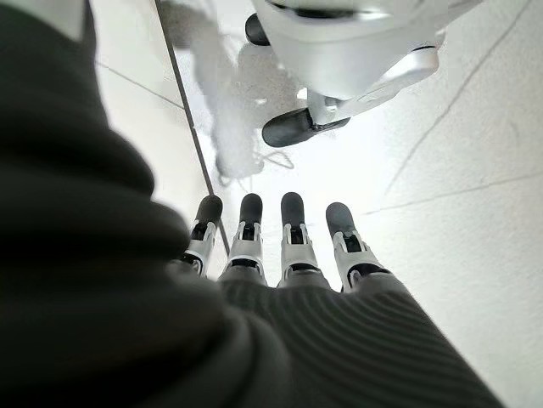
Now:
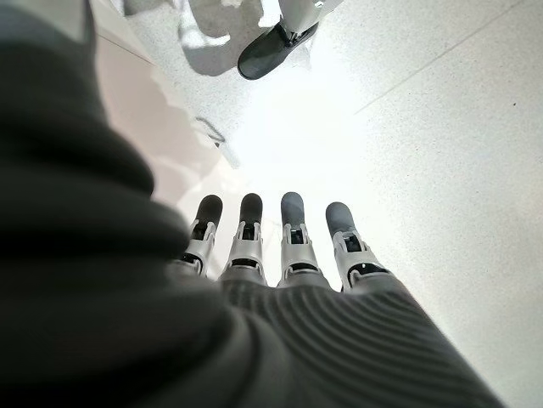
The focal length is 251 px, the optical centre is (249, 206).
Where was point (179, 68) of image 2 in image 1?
[209, 114]
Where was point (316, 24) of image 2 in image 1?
[348, 118]
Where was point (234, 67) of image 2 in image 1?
[259, 131]
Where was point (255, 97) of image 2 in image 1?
[269, 162]
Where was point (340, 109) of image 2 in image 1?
[350, 203]
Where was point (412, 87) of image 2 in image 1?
[434, 209]
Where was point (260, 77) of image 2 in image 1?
[280, 147]
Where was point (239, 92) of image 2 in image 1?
[256, 153]
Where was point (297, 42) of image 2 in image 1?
[323, 129]
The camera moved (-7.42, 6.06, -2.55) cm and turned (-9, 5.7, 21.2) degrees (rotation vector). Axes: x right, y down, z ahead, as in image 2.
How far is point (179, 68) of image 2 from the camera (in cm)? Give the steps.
In image 1: (209, 114)
Lens distortion: small
Corrected for the turn = (209, 114) rotated by (9, -5.7, -21.2) degrees = (138, 92)
Shift in x = 138 - 179 = -41 px
Pixels from centre = 138 - 249 = -111 px
Depth = (focal length * move right - pixels from centre * move ahead) / shift = (251 * (-7.42) - (-111) * (-2.55)) / (-41) = (-1862.42 - 283.05) / (-41) = -2145.47 / (-41) = 52.3 cm
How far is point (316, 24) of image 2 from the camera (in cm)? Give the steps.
In image 1: (348, 118)
Lens distortion: small
Corrected for the turn = (348, 118) rotated by (9, -5.7, -21.2) degrees = (280, 47)
Shift in x = 280 - 316 = -36 px
Pixels from centre = 280 - 249 = 31 px
Depth = (focal length * move right - pixels from centre * move ahead) / shift = (251 * (-7.42) - 31 * (-2.55)) / (-36) = (-1862.42 - (-79.05)) / (-36) = -1783.37 / (-36) = 49.5 cm
